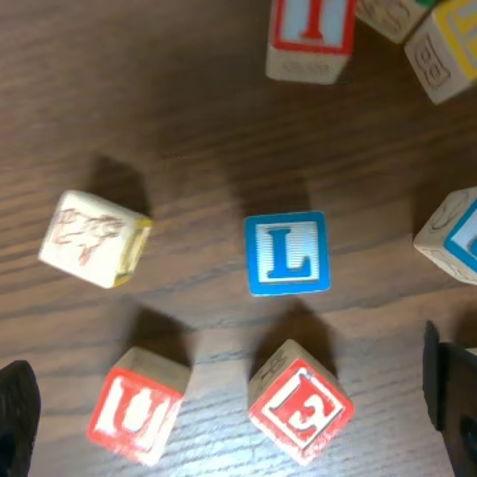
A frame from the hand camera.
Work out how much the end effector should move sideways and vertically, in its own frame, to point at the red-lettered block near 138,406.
Left: 3.3 cm and down: 5.5 cm.

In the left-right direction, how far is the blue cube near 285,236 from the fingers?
Right: 2.3 cm.

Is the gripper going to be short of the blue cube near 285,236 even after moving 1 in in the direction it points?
Yes.

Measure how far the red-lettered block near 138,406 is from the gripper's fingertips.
Approx. 8.1 cm.

